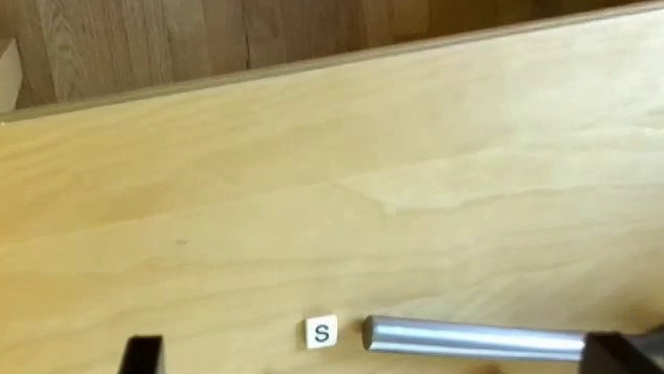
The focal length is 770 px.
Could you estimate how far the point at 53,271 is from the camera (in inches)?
15.43

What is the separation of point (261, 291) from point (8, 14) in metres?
0.81

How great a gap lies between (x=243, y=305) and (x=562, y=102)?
21.2cm

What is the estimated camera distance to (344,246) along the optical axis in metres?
0.45

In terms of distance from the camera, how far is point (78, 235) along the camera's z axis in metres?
0.39

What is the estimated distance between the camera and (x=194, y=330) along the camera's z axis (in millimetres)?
429

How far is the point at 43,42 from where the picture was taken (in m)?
1.08

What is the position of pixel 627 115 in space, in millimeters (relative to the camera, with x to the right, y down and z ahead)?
(167, -40, 476)

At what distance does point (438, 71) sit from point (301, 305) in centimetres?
15.0

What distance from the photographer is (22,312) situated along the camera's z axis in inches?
15.44

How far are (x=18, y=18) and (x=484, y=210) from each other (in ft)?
2.75

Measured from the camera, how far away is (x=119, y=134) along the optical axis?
15.11 inches

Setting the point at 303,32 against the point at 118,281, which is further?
the point at 303,32

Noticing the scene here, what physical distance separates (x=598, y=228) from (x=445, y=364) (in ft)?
0.41

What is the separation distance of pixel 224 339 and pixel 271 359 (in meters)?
0.03

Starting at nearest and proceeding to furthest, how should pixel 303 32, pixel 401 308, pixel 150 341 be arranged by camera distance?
pixel 150 341 → pixel 401 308 → pixel 303 32

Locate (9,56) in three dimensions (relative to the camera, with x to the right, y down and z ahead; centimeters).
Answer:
(-43.3, -17.7, 101.3)

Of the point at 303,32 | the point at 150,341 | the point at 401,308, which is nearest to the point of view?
the point at 150,341

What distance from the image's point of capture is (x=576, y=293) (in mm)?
508

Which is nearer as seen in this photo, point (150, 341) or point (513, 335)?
point (150, 341)

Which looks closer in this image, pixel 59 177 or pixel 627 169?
pixel 59 177

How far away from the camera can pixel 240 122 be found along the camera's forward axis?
40.3cm

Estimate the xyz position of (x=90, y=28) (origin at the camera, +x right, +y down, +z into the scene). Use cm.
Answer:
(-34.7, -22.8, 110.1)
